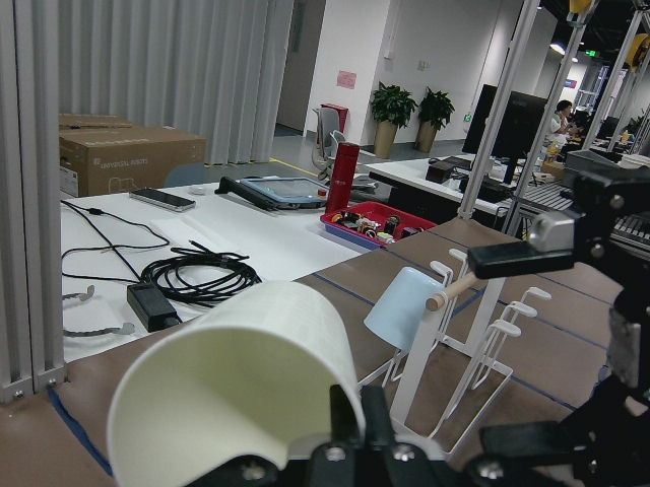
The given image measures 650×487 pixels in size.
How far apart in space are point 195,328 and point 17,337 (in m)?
0.390

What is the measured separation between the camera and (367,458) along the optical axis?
123mm

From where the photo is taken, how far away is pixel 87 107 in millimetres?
3381

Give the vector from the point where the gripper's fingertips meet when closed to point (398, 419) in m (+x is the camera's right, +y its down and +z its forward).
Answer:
(0.067, 0.136, 0.364)

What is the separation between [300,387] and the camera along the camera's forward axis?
20.8 cm

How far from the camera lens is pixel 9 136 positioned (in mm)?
368

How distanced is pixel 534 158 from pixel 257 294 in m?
1.831

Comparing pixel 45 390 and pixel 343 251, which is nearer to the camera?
pixel 45 390

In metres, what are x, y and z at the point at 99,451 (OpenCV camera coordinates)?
(-0.209, 0.190, 0.430)

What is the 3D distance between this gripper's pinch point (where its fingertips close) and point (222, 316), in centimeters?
5.9

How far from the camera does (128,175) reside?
2836mm

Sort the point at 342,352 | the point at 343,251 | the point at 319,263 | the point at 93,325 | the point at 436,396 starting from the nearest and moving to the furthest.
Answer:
the point at 342,352 < the point at 436,396 < the point at 93,325 < the point at 319,263 < the point at 343,251

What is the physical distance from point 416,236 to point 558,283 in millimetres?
336

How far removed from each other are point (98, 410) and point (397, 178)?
180.3 cm

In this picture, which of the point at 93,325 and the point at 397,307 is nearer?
the point at 397,307

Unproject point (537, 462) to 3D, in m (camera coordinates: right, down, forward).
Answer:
(0.091, 0.094, 0.204)

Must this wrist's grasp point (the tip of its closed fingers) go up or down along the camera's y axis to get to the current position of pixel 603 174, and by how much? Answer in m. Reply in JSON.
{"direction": "up", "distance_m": 0.092}

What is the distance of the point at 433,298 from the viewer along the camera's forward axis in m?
0.454

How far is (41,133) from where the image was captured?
39.0 centimetres

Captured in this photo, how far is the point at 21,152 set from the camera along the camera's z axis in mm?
381

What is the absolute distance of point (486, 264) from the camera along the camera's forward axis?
0.277 meters

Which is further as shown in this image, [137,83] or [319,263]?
[137,83]

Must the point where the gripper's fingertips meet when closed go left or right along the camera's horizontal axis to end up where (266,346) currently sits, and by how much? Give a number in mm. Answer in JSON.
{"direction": "left", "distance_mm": 40}

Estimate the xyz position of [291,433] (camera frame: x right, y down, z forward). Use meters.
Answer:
(-0.014, 0.076, 0.190)

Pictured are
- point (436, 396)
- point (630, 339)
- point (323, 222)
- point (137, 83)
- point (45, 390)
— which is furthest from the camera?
point (137, 83)

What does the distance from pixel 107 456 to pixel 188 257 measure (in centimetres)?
56.2

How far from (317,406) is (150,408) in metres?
0.069
